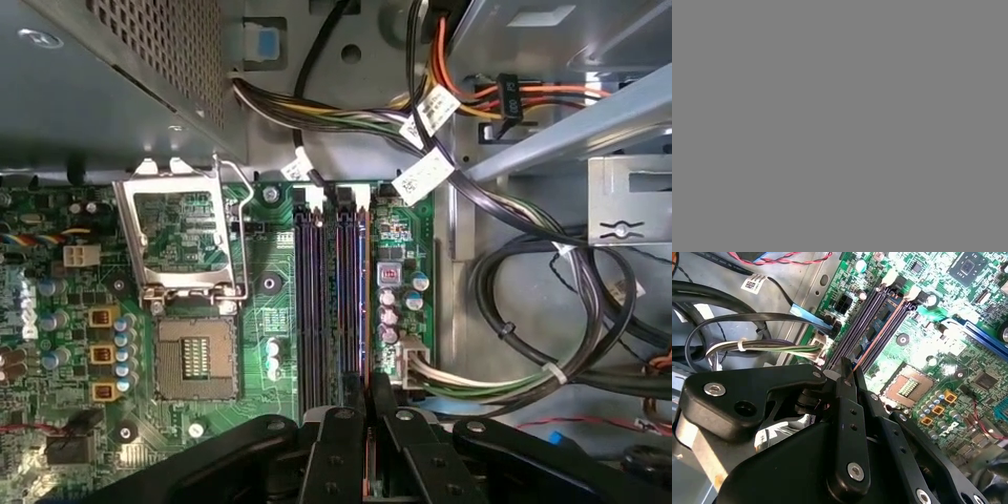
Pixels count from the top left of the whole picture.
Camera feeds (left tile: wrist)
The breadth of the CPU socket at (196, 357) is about 1.6 inches.
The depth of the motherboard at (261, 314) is 8.0 inches.
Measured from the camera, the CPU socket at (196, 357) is 8.1 inches away.
